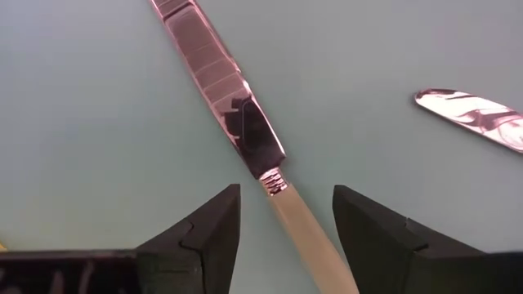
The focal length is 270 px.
[request] Suppose the blade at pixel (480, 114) were carried across to the other side of the gripper. Would the gripper then be to the right of it, as the camera sees it?
[reply] Yes
[request] The blade lands on which side, left or right, if the image is flipped top-to-bottom?
[reply] Right
